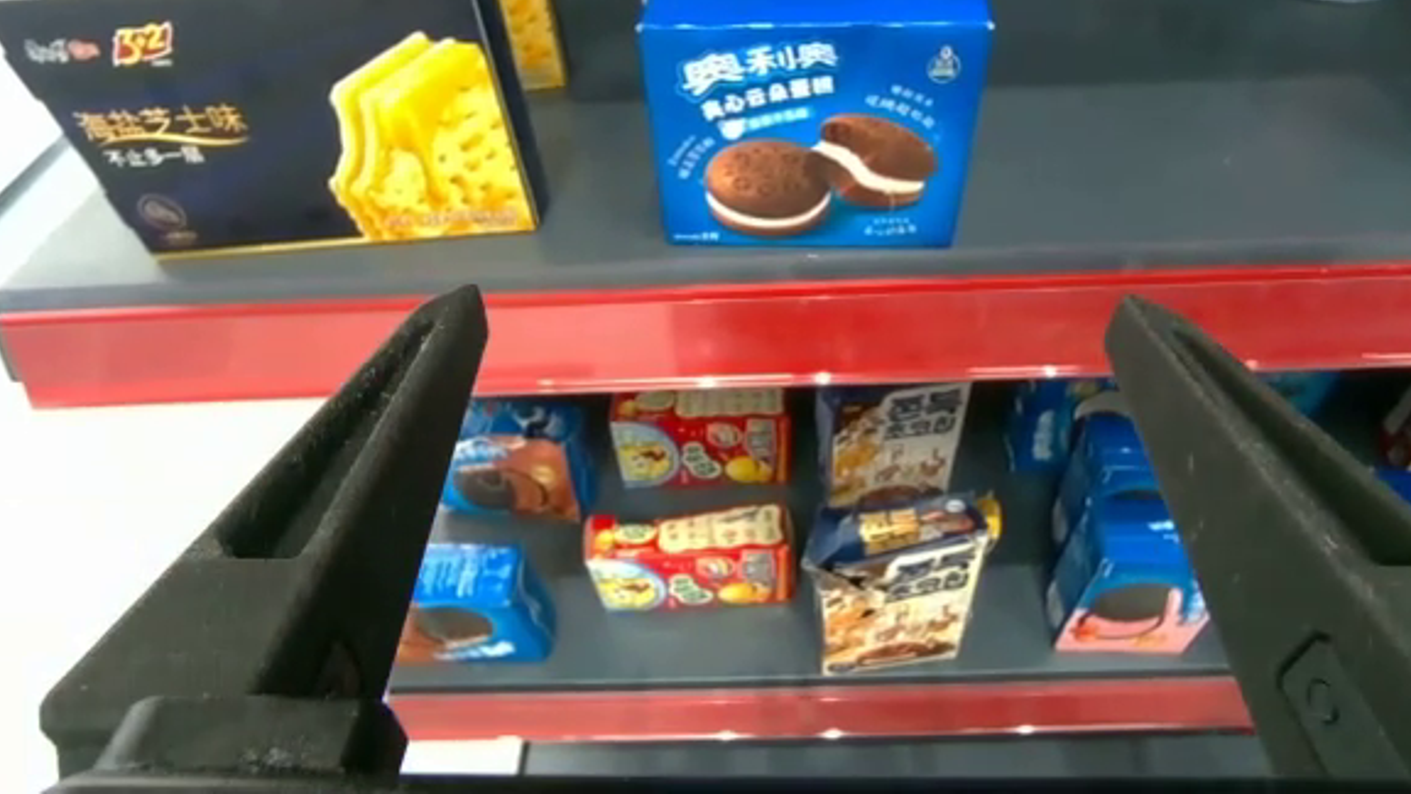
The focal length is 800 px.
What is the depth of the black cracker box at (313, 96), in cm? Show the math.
Actual size ≈ 16.3 cm
Edges: (53, 116), (517, 81)
Size in pixels = √((517 - 53)² + (116 - 81)²) = 465 px
Distance = focal length × actual size / size in pixels = 800 × 16.3 / 465 = 28.0 cm
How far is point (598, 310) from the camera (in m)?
0.30
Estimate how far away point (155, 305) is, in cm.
30.4
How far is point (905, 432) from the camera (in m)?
0.62
